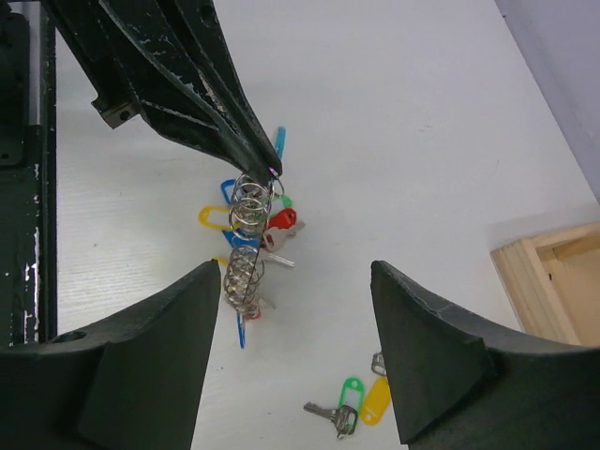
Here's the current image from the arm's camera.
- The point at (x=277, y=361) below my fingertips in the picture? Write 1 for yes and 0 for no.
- 1
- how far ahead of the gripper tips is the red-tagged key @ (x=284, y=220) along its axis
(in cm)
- Approx. 17.8 centimeters
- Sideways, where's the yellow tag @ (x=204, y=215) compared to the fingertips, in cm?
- 9.8 centimeters left
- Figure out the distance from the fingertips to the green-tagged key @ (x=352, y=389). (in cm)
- Approx. 25.8 centimeters
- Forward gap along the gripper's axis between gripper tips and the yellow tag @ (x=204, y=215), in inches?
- Approx. 6.8 inches
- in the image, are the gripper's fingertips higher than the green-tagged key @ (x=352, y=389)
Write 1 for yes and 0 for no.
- 1
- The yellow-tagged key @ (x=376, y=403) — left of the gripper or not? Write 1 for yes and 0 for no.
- 0
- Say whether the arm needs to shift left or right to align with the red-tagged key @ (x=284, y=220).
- Left
